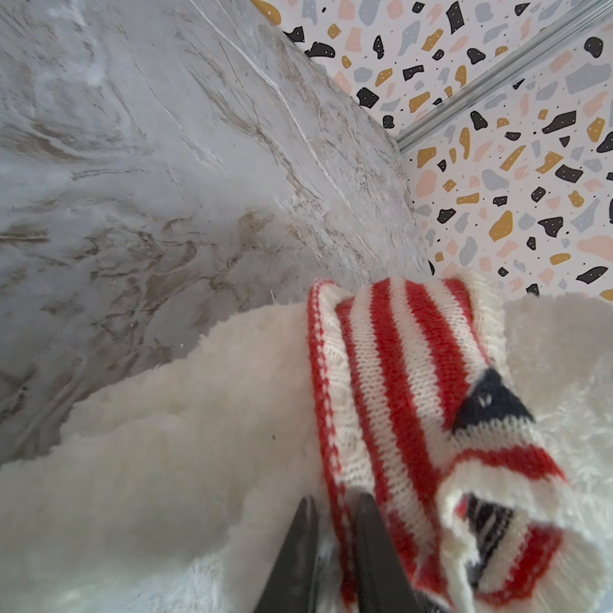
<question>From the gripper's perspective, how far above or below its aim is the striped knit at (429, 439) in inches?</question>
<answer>0.6 in up.</answer>
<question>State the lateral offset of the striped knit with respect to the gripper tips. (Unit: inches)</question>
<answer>1.1 in to the right.</answer>
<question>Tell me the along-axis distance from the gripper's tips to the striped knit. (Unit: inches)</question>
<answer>0.5 in.</answer>
